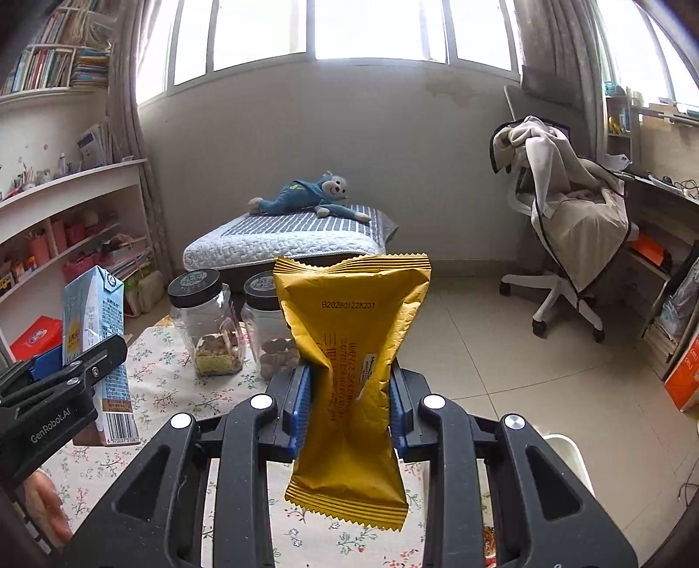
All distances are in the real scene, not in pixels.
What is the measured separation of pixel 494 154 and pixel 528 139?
19.6 centimetres

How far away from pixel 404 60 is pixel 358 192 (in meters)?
0.68

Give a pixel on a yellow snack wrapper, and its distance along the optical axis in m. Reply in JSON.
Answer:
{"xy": [352, 349], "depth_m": 0.112}

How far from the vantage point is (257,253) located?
642 millimetres

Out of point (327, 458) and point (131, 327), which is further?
point (131, 327)

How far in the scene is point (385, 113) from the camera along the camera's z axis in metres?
0.98

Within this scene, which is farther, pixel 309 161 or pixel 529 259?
pixel 529 259

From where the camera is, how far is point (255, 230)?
2.391 feet

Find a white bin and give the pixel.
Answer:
(567,458)

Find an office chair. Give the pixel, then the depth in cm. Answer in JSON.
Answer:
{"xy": [552, 282], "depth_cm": 94.7}

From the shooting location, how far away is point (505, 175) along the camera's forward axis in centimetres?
106.6

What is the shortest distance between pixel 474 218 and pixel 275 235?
0.96 metres

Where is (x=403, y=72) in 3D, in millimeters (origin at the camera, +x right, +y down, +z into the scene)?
(234, -932, 888)

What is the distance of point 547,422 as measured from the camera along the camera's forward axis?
1.698 feet

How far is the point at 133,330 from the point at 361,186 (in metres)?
1.24

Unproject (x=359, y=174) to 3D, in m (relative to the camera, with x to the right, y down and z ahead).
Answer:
(0.042, -0.488, 1.110)

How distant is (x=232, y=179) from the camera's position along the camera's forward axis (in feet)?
3.64

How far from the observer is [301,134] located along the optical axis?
1.03 m

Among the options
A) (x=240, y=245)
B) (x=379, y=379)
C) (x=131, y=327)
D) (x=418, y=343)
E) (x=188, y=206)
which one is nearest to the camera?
(x=379, y=379)

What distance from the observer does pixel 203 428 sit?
0.07 meters
